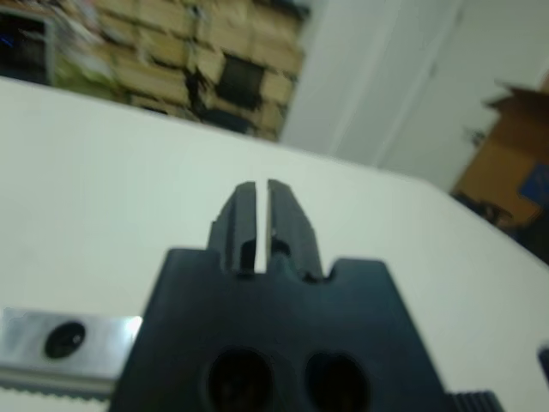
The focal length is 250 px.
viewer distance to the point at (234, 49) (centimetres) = 251.7
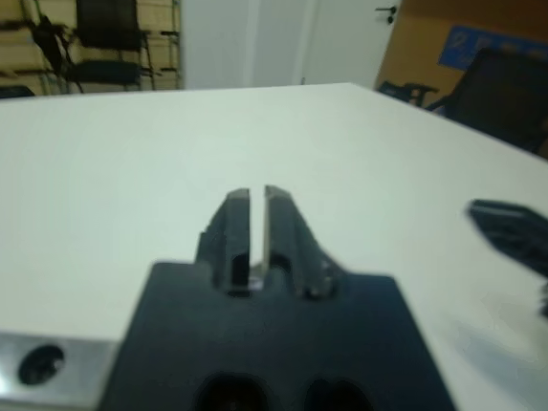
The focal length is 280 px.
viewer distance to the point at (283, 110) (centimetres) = 62.1
